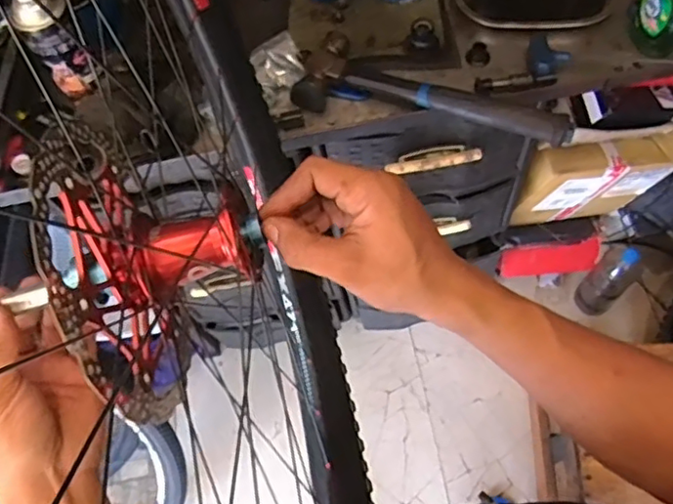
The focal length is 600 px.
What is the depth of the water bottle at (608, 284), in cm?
136.4
